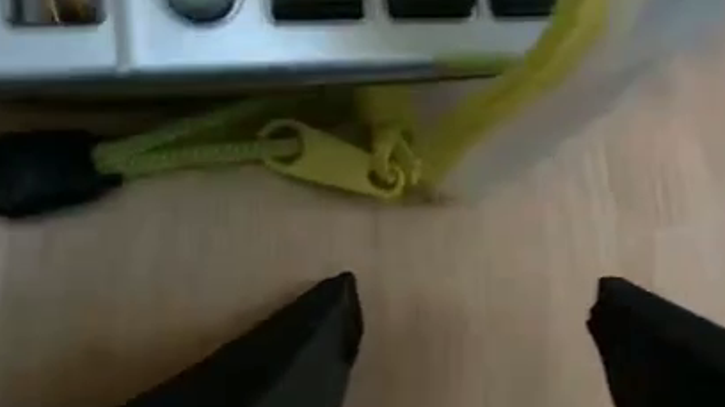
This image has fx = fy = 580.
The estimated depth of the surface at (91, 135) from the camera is 0.102 meters.
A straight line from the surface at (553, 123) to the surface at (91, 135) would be 0.078 meters long.
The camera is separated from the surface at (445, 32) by 0.088 meters.
